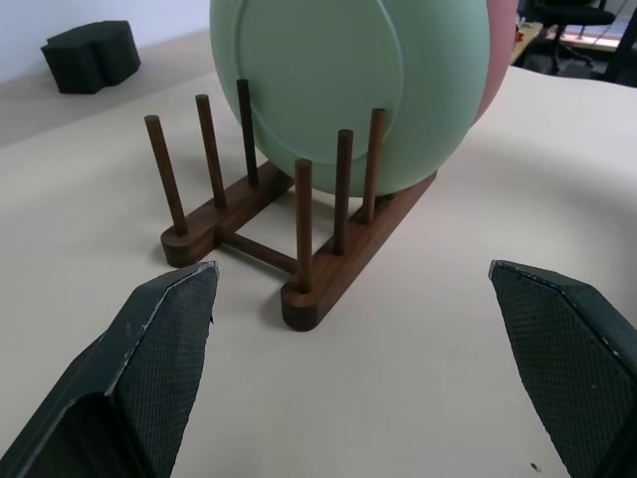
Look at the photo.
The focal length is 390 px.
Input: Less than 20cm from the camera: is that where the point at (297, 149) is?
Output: No.
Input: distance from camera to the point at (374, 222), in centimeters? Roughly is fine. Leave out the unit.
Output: 27
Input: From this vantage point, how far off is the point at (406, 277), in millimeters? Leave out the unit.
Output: 254
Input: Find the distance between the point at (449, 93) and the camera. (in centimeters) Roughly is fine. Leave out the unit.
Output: 21
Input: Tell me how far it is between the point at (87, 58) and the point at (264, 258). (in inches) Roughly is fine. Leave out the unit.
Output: 17
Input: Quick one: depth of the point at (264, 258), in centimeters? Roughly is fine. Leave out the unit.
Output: 25
